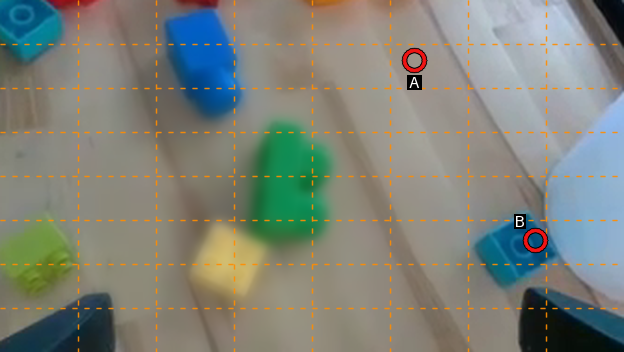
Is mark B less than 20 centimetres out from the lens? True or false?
False
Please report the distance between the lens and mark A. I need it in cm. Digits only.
43.0
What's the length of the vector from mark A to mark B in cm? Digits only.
14.8
